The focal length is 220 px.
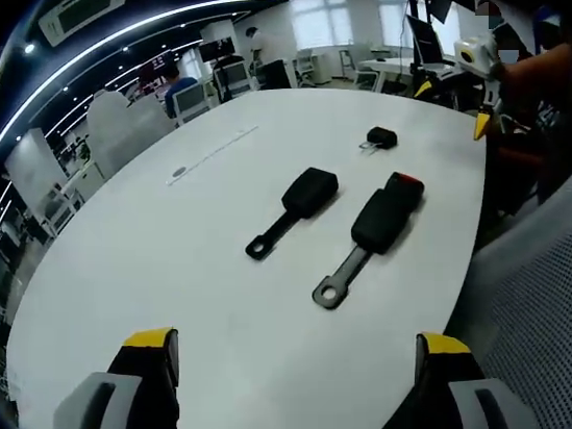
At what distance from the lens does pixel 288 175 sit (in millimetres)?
374

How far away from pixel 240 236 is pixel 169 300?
13.3cm

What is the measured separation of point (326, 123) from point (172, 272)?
465mm

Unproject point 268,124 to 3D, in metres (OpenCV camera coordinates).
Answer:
(-0.050, -0.251, 0.577)

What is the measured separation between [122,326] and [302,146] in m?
0.461

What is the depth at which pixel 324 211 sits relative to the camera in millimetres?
296

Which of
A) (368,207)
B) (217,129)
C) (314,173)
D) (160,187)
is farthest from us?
(217,129)

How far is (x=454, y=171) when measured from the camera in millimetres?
300

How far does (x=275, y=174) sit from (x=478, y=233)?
0.348 metres

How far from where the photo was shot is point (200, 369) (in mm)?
177

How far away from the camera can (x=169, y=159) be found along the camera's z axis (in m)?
0.584

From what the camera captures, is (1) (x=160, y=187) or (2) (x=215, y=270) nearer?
(2) (x=215, y=270)

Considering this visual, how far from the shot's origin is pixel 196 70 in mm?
3520

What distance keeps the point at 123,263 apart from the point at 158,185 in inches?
9.06

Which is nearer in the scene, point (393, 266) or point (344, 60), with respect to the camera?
point (393, 266)

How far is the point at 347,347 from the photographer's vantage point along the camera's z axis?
6.69 inches

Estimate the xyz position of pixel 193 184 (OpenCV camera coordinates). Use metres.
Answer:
(-0.194, -0.064, 0.430)

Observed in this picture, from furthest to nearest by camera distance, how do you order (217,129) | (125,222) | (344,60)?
(344,60)
(217,129)
(125,222)

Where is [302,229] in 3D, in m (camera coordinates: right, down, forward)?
(0.021, 0.019, 0.283)

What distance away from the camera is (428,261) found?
0.679 feet

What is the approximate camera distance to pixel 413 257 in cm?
21.7

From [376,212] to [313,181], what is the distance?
10.0cm

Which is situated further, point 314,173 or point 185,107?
point 185,107
